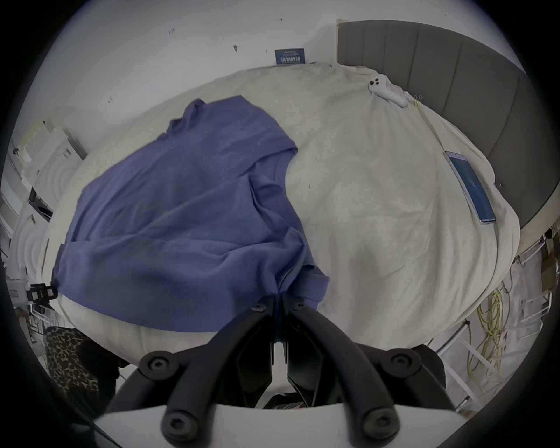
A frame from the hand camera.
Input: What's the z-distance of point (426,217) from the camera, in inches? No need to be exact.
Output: Around 6 inches.
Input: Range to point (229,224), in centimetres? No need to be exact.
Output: Around 17 centimetres.
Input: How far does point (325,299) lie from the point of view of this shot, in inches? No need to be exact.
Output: Point (325,299) sits about 5 inches away.
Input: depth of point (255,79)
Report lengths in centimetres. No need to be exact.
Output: The depth is 45 centimetres.
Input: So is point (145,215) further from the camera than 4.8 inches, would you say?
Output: yes
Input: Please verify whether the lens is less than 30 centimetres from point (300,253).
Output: yes
